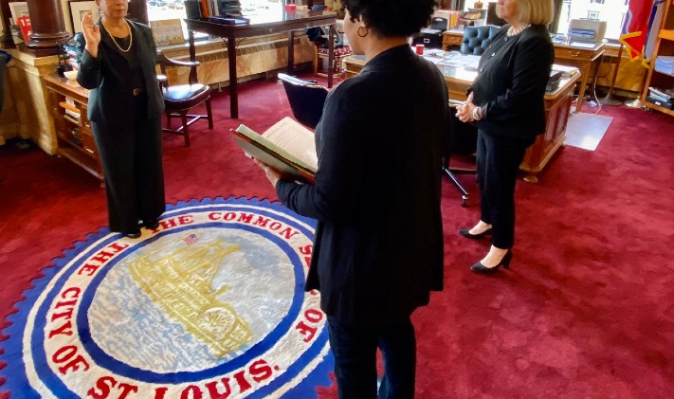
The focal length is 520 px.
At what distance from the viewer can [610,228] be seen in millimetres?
3427

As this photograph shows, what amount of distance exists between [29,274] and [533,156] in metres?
3.46

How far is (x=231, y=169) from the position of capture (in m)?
4.06

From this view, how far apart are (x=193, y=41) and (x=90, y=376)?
4145 millimetres

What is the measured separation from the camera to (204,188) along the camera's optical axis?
372cm

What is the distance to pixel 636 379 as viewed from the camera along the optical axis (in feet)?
7.36

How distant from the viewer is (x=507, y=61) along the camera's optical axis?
95.2 inches

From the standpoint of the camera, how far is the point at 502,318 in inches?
100

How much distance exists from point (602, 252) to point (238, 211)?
86.4 inches

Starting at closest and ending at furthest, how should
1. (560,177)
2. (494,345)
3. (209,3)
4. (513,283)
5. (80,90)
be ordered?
(494,345) < (513,283) < (80,90) < (560,177) < (209,3)

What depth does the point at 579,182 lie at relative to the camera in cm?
407

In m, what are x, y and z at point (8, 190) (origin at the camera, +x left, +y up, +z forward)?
(2.39, 0.06, 3.59)

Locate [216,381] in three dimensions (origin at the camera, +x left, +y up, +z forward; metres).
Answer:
(0.49, -0.73, 2.07)

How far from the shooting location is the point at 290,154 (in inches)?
55.8

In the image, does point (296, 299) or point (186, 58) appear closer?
point (296, 299)

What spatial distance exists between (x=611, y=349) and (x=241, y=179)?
2.55 meters

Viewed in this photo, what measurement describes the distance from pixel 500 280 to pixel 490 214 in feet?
1.17

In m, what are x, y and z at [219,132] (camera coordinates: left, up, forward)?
(1.12, 0.64, 4.86)

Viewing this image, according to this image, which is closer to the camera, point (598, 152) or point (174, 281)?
point (174, 281)

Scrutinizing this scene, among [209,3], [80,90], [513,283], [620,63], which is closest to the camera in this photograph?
[513,283]

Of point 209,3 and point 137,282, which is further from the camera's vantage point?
point 209,3

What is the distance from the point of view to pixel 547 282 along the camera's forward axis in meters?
2.84

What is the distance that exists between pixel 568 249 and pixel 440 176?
2.06 m
